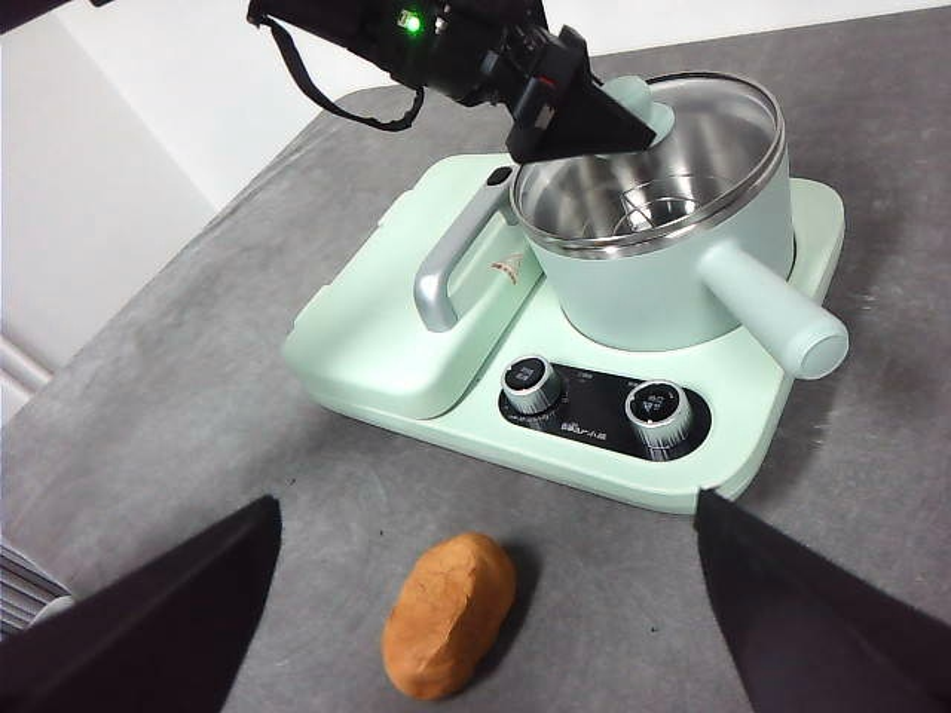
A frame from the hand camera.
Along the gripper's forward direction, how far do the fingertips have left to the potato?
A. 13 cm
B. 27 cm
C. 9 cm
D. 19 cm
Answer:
D. 19 cm
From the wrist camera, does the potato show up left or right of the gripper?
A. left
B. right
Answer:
A. left
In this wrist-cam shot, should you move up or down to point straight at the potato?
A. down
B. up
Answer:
A. down
